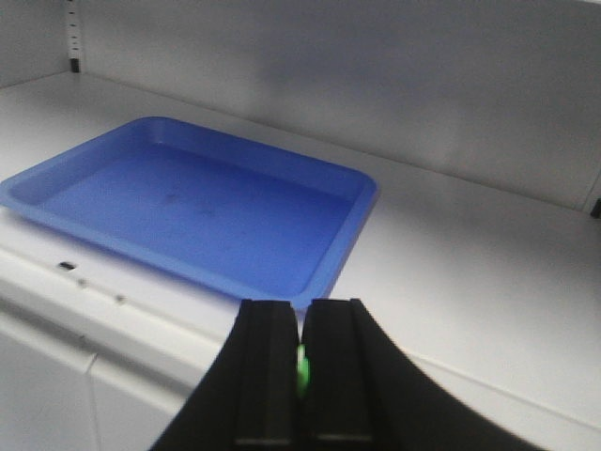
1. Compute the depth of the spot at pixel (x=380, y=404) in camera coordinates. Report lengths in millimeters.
77
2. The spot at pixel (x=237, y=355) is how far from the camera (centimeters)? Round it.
10
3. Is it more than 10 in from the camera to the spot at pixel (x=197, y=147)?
Yep.
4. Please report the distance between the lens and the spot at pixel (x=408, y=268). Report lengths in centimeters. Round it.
46
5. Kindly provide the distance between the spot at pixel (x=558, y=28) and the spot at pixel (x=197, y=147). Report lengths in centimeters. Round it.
45
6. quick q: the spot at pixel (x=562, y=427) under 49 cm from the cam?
Yep.
